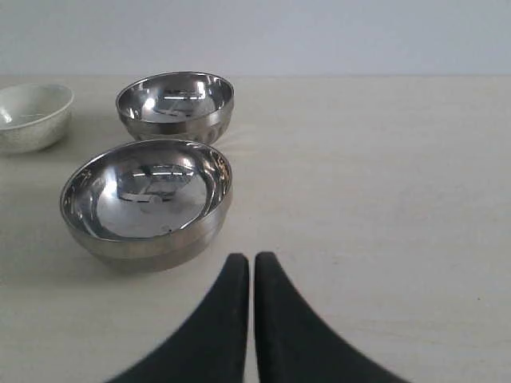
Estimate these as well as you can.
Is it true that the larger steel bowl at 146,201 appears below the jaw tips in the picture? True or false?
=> False.
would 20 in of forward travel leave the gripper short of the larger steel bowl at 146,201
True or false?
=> False.
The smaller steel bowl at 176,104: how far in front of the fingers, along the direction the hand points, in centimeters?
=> Approx. 39.2 cm.
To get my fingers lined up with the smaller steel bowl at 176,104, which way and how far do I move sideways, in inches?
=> Estimate: 3.6 in left.
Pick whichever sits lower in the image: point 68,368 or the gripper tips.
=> In the image, point 68,368 appears lower than the gripper tips.
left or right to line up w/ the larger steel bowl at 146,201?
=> Looks like left.
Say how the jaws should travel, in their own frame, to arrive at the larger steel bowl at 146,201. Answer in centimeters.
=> Move the gripper 10.3 cm left, 8.8 cm down and 25.4 cm forward.
